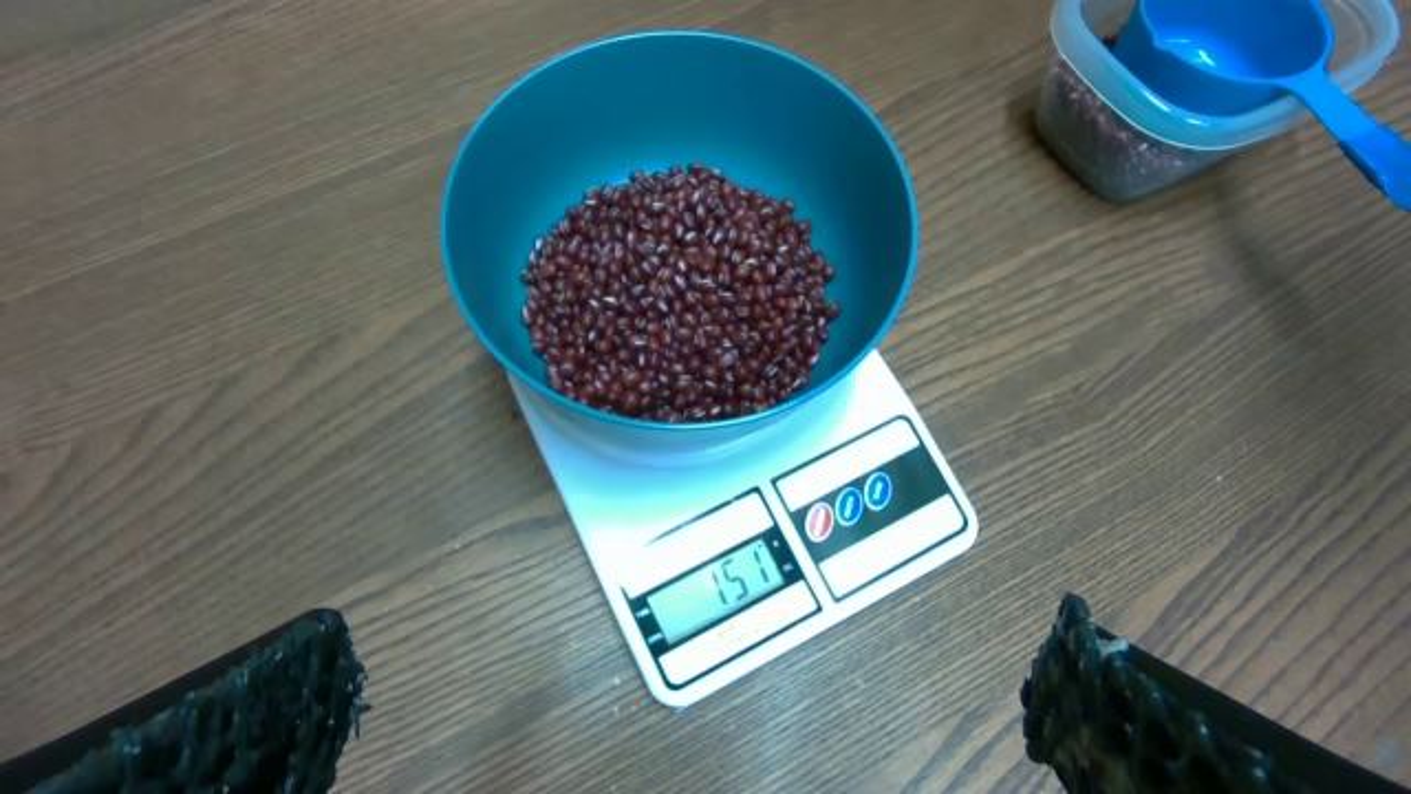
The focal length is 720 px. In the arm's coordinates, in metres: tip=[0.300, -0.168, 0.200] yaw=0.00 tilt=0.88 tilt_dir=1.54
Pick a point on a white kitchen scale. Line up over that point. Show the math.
White kitchen scale: pixel (752, 537)
Where the gripper would land: (682, 697)
Error right in the picture ≈ 0.027 m
Error up in the picture ≈ 0.061 m
Picture right, in the arm's axes = (cos(yaw), sin(yaw)) = (cos(0.00), sin(0.00)) = (1.000, 0.000)
Picture up, in the arm's axes = (-sin(yaw), cos(yaw)) = (0.000, 1.000)
Move = error right × picture right + error up × picture up = 0.027 × (1.000, 0.000) + 0.061 × (0.000, 1.000) = (0.027, 0.061) m
New position = tip + move = (0.300, -0.168) + (0.027, 0.061) = (0.327, -0.107) m
Distance to move = √(0.027² + 0.061²) = 0.067 m
Already lined up (within 0.02 m)? 0.067 ≥ 0.02, so no
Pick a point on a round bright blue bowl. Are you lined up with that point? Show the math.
Round bright blue bowl: pixel (673, 98)
Where the gripper would land: (682, 697)
Error right in the picture ≈ -0.010 m
Error up in the picture ≈ 0.231 m
Picture right, in the arm's axes = (cos(yaw), sin(yaw)) = (cos(0.00), sin(0.00)) = (1.000, 0.000)
Picture up, in the arm's axes = (-sin(yaw), cos(yaw)) = (0.000, 1.000)
Move = error right × picture right + error up × picture up = -0.010 × (1.000, 0.000) + 0.231 × (0.000, 1.000) = (-0.010, 0.231) m
New position = tip + move = (0.300, -0.168) + (-0.010, 0.231) = (0.290, 0.063) m
Distance to move = √((-0.010)² + 0.231²) = 0.231 m
Lined up (within 0.02 m)? 0.231 ≥ 0.02, so no
